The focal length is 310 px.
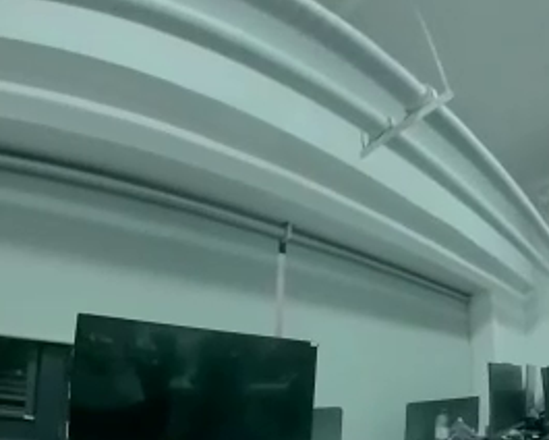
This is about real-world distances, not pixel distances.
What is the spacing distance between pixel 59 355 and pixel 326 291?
119.8 cm

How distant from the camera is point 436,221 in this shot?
1.795 metres

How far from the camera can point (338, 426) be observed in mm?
933

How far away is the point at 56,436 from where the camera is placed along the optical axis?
30.18 inches

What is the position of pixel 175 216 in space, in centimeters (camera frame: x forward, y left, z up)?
(128.7, 39.8, 2.3)

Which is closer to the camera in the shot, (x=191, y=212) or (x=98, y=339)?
(x=98, y=339)

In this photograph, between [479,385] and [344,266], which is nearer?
[344,266]

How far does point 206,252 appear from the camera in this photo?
129.8 centimetres

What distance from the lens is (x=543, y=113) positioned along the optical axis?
94.37 inches

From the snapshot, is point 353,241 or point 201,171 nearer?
point 201,171

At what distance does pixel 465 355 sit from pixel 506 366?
1.046 meters

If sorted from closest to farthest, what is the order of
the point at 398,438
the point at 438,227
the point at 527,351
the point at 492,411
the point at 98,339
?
the point at 98,339 < the point at 492,411 < the point at 398,438 < the point at 438,227 < the point at 527,351

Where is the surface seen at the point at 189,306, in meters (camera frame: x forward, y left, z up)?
(1.165, 0.330, -0.315)

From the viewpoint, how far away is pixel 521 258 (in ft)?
8.774

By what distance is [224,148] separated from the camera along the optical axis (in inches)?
51.11

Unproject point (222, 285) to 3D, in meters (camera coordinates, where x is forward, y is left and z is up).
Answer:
(1.276, 0.215, -0.259)

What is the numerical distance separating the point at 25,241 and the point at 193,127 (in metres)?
0.721

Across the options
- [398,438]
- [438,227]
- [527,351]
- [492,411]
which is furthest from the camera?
[527,351]

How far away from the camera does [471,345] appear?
7.159 ft

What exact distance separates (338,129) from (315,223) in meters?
0.446

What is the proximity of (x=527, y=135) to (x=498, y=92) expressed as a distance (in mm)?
681

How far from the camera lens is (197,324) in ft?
3.773

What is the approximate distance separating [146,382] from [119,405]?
0.076 m
